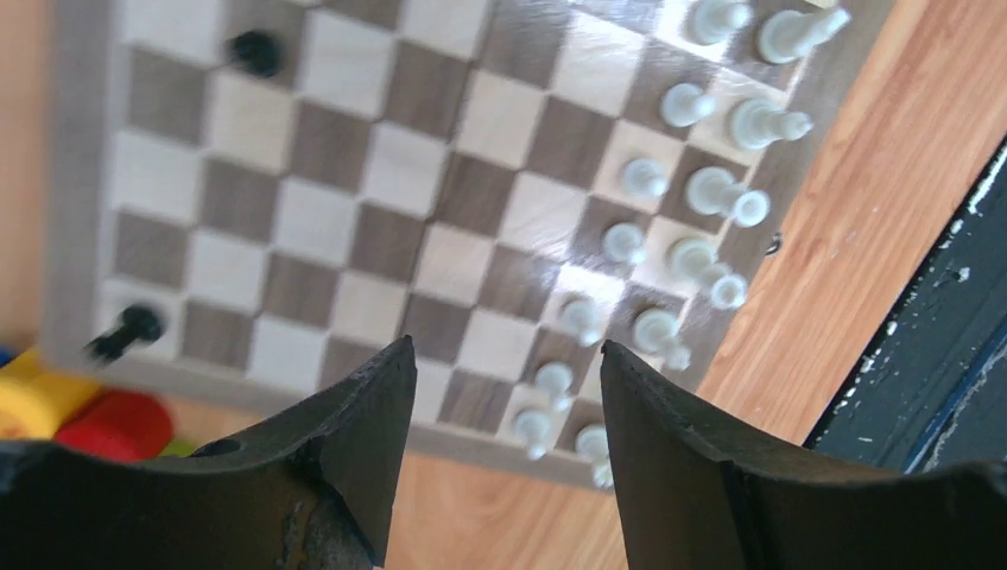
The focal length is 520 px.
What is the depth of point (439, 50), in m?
0.185
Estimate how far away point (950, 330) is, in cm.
27.5
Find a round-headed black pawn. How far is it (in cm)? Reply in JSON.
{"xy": [257, 52], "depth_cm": 17.3}
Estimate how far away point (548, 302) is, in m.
0.224
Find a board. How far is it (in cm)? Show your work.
Location: (350, 202)
Edge pixels: (50, 242), (770, 242)
Span in the image = 770 - 50 = 720 px
True span ≈ 29.5 cm
Distance = focal length * true span / span in the image = 520 * 29.5 / 720 = 21.3 cm
